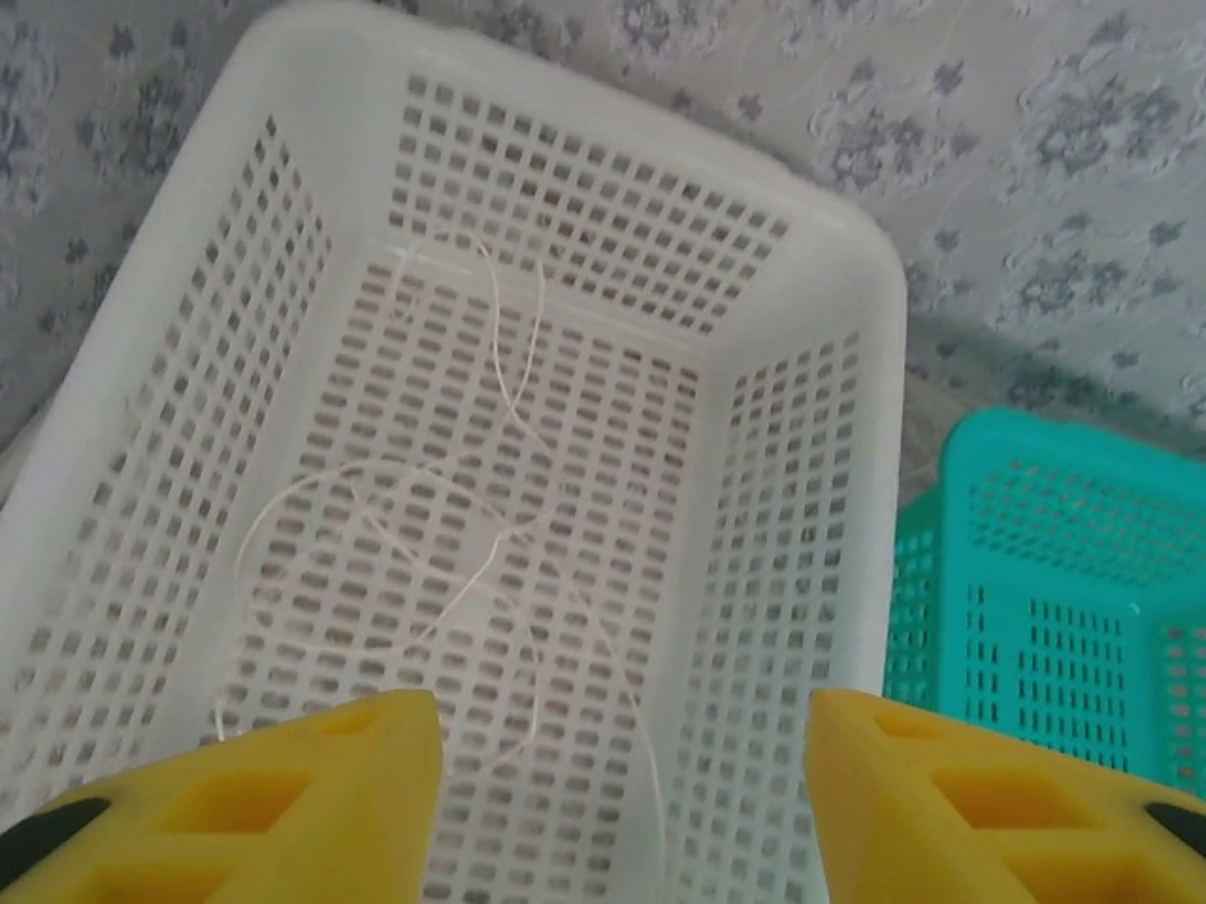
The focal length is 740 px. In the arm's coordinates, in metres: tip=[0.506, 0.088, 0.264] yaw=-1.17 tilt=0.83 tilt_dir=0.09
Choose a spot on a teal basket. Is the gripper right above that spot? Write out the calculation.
Teal basket: at (1048, 626)
Spot straight below the gripper: (442, 713)
Gap right in the picture ≈ 0.330 m
Gap up in the picture ≈ 0.046 m
Picture right, in the arm's axes = (cos(yaw), sin(yaw)) = (cos(-1.17), sin(-1.17)) = (0.390, -0.921)
Picture up, in the arm's axes = (-sin(yaw), cos(yaw)) = (0.921, 0.390)
Move = gap right · picture right + gap up · picture up = 0.330 · (0.390, -0.921) + 0.046 · (0.921, 0.390) = (0.171, -0.286) m
Target = tip + move = (0.506, 0.088) + (0.171, -0.286) = (0.677, -0.198) m
Distance to move = √(0.171² + (-0.286)²) = 0.333 m
Lined up (within 0.02 m)? 0.333 ≥ 0.02, so no
